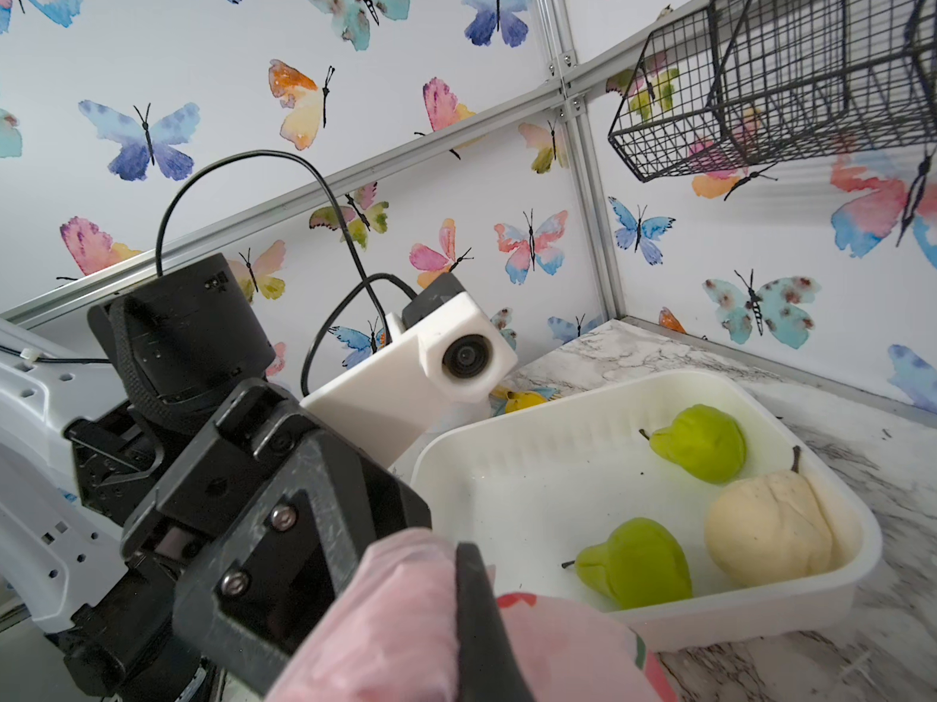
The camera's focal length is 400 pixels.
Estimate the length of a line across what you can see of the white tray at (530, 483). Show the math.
Real span ≈ 24.7 cm
Edges: (626, 383), (667, 649)
Span in pixels = sqrt((667 - 626)^2 + (649 - 383)^2) = 269 px
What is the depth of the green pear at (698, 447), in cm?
37.0
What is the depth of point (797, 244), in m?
0.454
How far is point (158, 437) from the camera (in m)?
0.186
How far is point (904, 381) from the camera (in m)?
0.410
